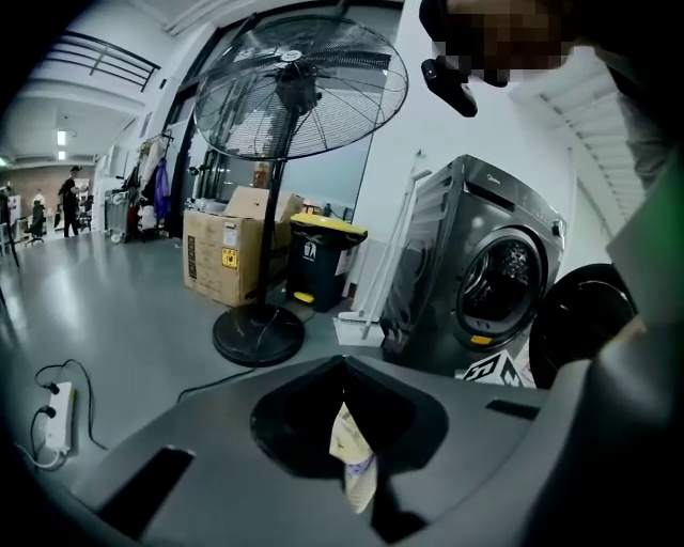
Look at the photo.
Work out how far the spot at (238, 290) is from the camera's viewpoint.
Depth: 744 millimeters.

Work out how far the spot at (328, 177) is from the camera's viewpoint.
Depth: 1380 millimeters.

Work out how far the spot at (367, 200) is from the camera's viewpoint.
Depth: 1067 millimeters.

Work out how far the spot at (253, 342) is from the camera's viewpoint.
Depth: 559 millimeters.

Work out how far the spot at (267, 358) is from the camera's viewpoint.
Depth: 529 millimeters.

Work out how far the spot at (452, 209) is from the camera's viewpoint.
Depth: 393 millimeters.

The spot at (428, 355) is how far from the camera?
Depth: 511 millimeters.

Between the spot at (267, 358) and the spot at (367, 200), how far is it?
Straight line: 1098 millimeters.

